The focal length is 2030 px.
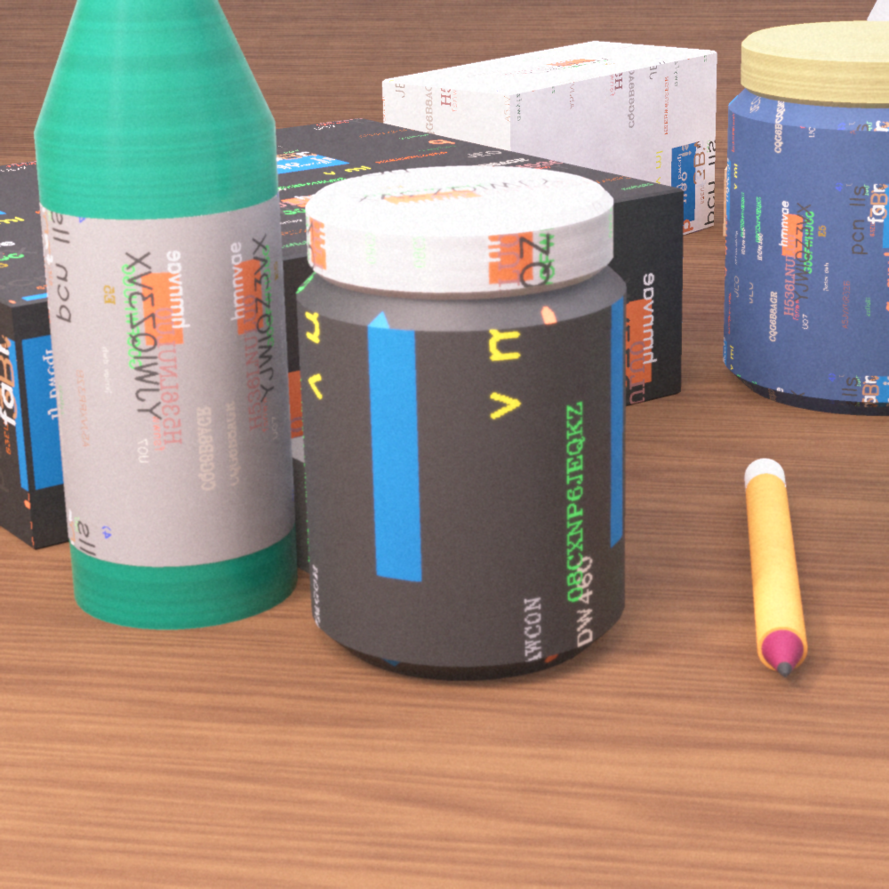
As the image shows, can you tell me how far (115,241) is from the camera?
1.381 feet

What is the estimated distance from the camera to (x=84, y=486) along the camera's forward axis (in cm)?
44.5

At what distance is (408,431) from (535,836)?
8.5cm

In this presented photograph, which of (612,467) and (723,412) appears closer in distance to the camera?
(612,467)

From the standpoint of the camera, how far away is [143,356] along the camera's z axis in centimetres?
42.8

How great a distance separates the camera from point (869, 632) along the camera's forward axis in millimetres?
437

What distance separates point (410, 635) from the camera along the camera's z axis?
0.411 metres

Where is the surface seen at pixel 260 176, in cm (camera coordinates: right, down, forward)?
(-3.9, -5.7, 43.1)

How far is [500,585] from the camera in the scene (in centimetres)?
40.6

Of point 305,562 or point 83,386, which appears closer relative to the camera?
point 83,386

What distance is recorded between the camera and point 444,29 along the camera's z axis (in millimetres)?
1480

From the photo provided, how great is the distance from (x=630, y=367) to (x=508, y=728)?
214mm

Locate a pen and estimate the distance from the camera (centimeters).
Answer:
[773,569], 44.6 centimeters

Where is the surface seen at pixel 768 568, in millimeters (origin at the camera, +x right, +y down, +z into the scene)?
(71, 27, 447)

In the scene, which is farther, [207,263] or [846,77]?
[846,77]

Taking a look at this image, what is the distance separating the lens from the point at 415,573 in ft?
1.334

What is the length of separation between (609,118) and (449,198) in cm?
36.0

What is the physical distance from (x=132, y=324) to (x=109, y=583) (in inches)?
2.40
